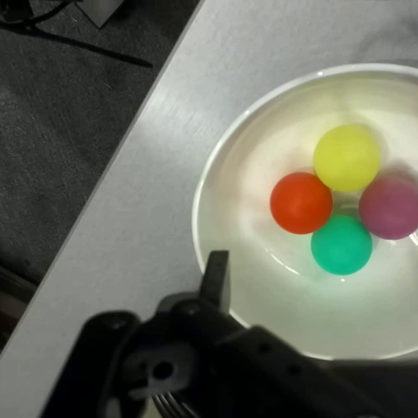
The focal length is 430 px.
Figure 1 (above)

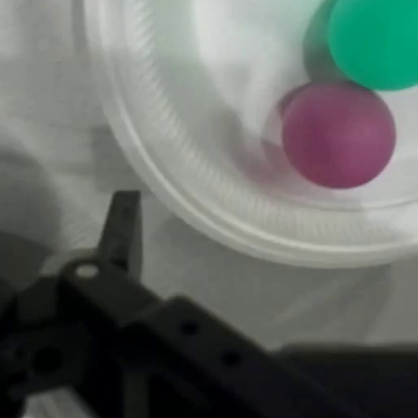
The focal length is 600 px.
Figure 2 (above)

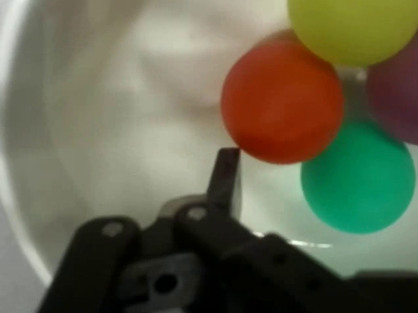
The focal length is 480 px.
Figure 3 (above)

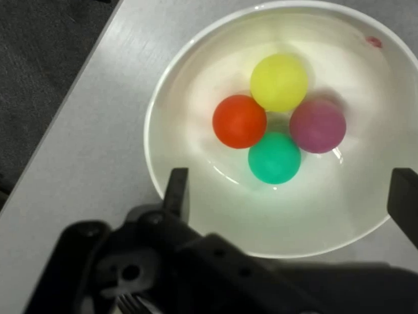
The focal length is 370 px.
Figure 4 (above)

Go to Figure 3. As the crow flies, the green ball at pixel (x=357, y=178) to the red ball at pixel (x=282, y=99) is 0.040 meters.
